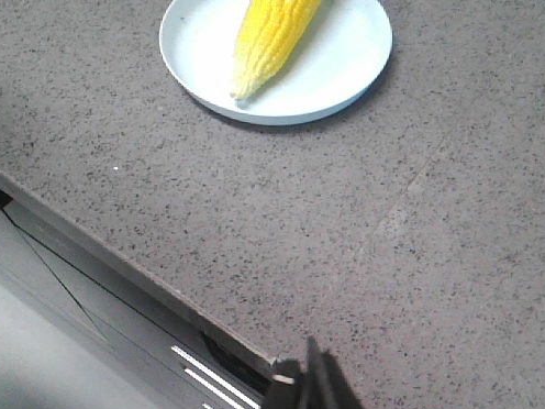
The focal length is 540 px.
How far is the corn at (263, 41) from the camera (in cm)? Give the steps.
Real size: about 4.0 cm
Endpoints: (240, 29), (288, 55)
Apparent size = sqrt((288 - 240)^2 + (55 - 29)^2) = 55 px
Depth = focal length * real size / apparent size = 540 * 4.0 / 55 = 39.3 cm
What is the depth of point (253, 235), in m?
0.361
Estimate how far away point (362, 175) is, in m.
0.388
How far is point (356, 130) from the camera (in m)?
0.409
